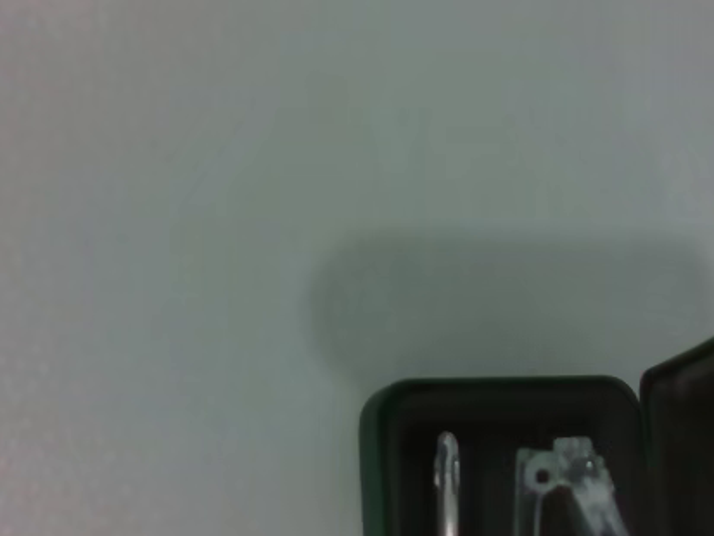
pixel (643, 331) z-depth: 26.2 centimeters.
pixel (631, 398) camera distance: 23.6 centimeters.
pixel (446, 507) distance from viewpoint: 21.8 centimeters.
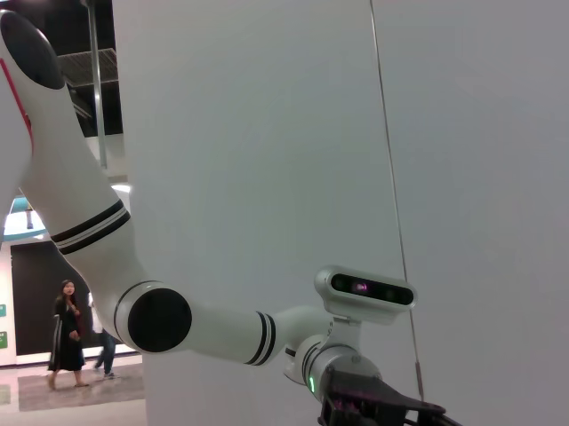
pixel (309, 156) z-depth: 79.6 centimeters.
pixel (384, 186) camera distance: 78.0 centimeters.
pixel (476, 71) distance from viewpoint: 76.6 centimeters.
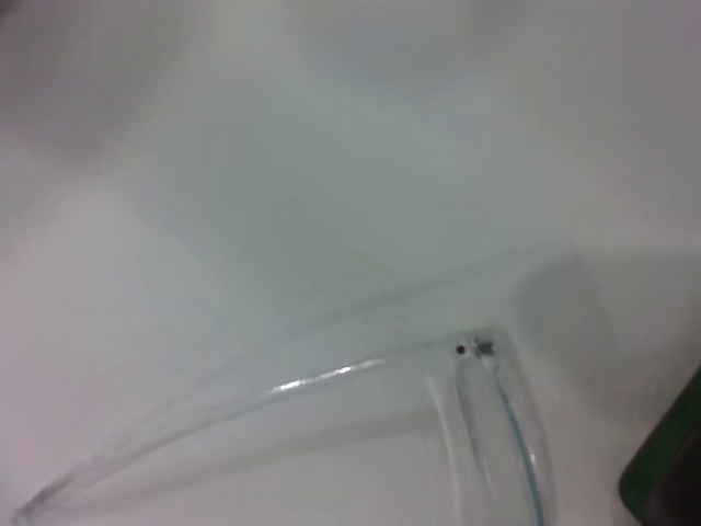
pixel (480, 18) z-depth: 20.5 centimeters.
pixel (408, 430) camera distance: 20.0 centimeters.
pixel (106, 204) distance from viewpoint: 19.9 centimeters.
